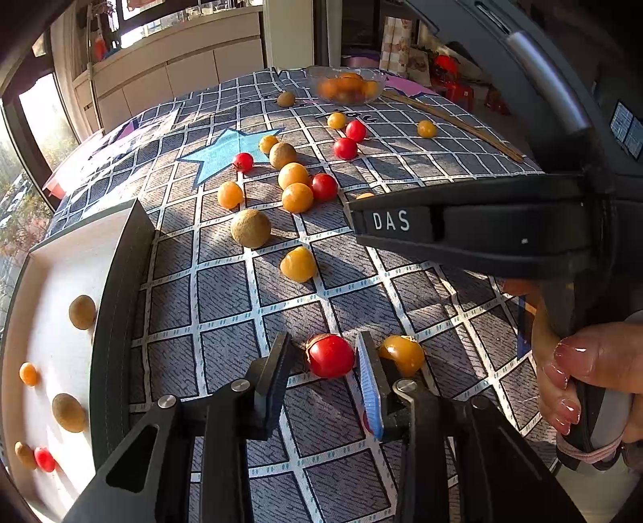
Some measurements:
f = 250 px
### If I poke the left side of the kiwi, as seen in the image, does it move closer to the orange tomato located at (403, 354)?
yes

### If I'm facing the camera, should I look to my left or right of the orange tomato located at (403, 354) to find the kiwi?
right

